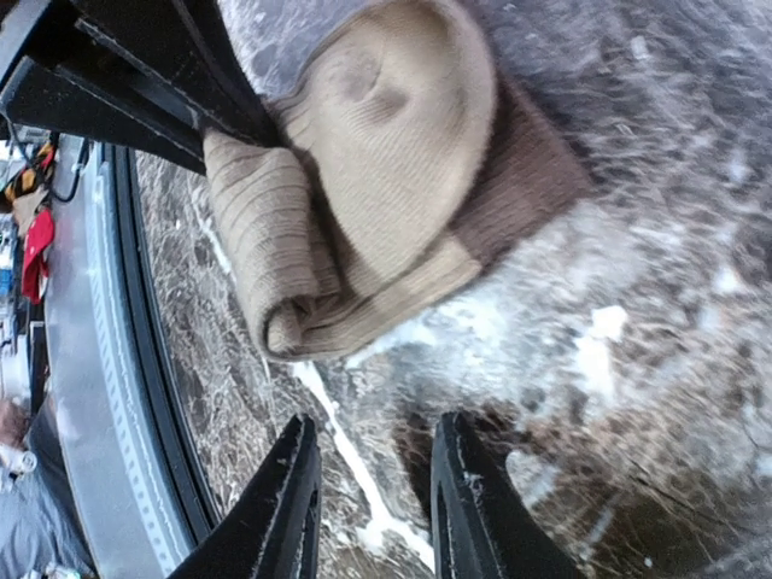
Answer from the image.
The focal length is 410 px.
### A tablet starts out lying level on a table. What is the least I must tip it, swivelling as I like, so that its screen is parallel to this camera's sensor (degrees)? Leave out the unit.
37

